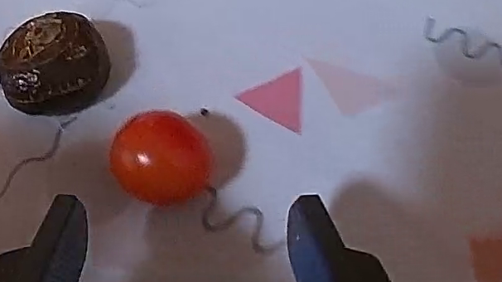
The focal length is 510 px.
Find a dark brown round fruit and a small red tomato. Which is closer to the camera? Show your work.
Dark brown round fruit: pixel (53, 62), depth ≈ 17.3 cm
Small red tomato: pixel (161, 158), depth ≈ 14.4 cm
Depths: 14.4 < 17.3
Closer: small red tomato
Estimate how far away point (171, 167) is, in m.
0.14
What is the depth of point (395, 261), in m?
0.13
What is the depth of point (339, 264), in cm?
9.0
